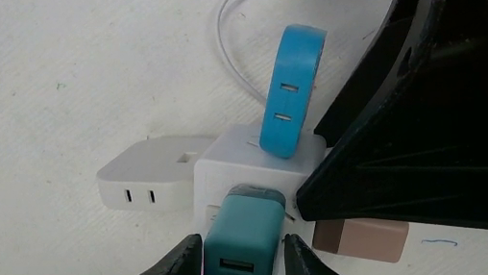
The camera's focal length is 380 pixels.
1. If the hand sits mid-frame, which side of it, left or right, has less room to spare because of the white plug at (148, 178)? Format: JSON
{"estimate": "left"}
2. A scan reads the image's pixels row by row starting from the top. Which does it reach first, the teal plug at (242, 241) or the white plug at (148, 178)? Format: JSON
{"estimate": "the white plug"}
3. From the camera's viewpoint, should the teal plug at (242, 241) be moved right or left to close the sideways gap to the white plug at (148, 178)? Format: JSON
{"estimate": "left"}
